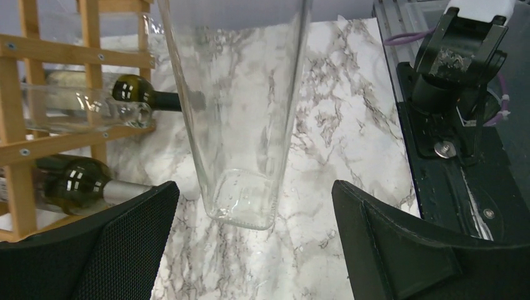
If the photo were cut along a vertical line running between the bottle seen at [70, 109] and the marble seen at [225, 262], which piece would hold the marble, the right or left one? right
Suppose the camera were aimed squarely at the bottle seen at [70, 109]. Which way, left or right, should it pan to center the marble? right
